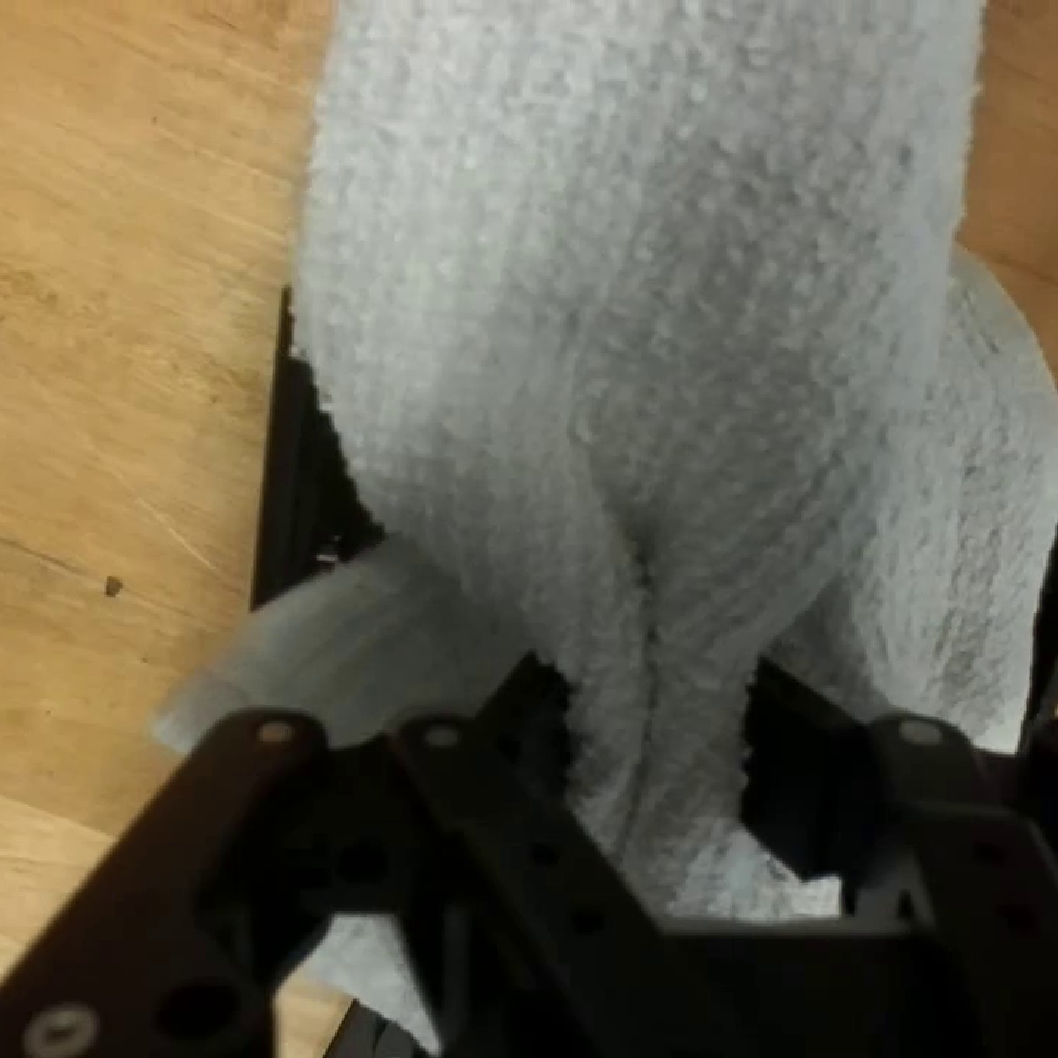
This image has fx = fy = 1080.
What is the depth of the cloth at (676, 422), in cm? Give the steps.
Real span: about 10.9 cm
Opposite edges: (297, 327), (1055, 517)
Span in pixels = sqrt((1055 - 297)^2 + (517 - 327)^2) = 781 px
Distance = focal length * real span / span in pixels = 1080 * 10.9 / 781 = 15.1 cm
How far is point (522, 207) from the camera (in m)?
0.144
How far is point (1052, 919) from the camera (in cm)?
8.4
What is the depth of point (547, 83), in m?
0.140
